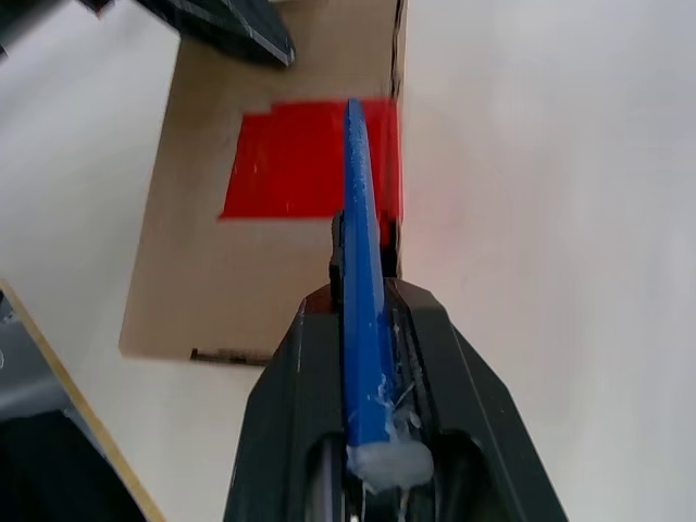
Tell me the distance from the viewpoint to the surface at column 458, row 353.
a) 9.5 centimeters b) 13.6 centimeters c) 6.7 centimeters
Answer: c) 6.7 centimeters
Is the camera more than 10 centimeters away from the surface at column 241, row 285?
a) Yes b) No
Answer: a) Yes
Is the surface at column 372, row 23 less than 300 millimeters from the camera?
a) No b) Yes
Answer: b) Yes
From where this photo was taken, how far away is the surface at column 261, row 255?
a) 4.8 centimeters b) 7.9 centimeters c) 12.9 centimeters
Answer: c) 12.9 centimeters
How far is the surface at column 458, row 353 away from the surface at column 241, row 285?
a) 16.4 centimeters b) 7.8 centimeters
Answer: b) 7.8 centimeters
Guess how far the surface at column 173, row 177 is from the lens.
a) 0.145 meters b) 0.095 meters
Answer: a) 0.145 meters
